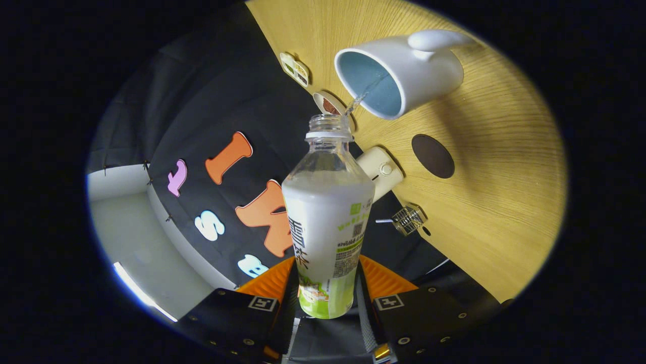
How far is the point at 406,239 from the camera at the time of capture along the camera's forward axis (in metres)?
0.752

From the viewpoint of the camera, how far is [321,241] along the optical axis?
3.57 inches

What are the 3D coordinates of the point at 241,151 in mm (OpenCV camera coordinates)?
(-407, -201, 699)

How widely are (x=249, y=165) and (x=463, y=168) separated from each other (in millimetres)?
782

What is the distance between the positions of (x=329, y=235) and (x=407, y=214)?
0.494 meters

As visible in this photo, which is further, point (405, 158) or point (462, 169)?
point (405, 158)

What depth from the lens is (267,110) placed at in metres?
0.660

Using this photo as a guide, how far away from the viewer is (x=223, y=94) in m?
0.649

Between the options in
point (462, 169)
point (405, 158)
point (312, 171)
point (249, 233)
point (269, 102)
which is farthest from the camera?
point (249, 233)

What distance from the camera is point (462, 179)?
0.771 ft

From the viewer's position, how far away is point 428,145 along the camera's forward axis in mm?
265

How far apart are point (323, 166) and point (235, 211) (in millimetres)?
827

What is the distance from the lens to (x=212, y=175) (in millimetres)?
731

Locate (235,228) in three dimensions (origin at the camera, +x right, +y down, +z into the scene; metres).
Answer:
(-0.497, 0.247, 0.774)

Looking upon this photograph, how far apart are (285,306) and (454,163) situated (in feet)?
1.080

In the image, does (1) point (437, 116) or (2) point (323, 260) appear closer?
(2) point (323, 260)

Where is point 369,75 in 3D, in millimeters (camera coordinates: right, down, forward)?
(46, -141, 136)

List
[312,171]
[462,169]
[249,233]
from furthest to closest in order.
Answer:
[249,233], [462,169], [312,171]

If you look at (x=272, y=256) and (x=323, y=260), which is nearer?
(x=323, y=260)

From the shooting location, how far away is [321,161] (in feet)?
0.301

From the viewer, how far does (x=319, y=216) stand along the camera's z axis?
83mm

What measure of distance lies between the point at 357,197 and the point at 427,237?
728 mm

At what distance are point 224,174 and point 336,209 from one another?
0.837m
